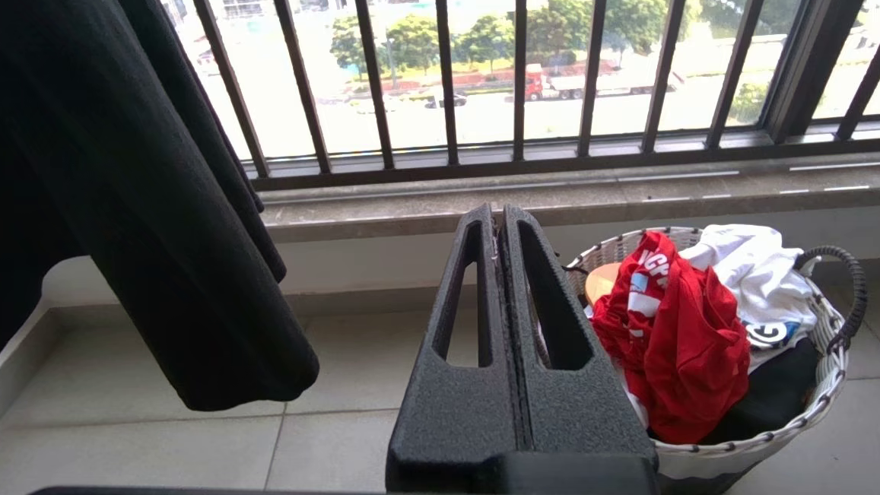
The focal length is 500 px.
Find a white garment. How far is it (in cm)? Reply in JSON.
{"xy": [737, 249], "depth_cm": 70.1}
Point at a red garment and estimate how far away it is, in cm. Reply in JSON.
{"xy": [669, 328], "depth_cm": 54.0}
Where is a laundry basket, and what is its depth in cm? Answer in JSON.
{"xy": [700, 469], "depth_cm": 56.9}
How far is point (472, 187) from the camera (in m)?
0.988
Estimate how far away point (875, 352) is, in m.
0.947
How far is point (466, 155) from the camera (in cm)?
98.4
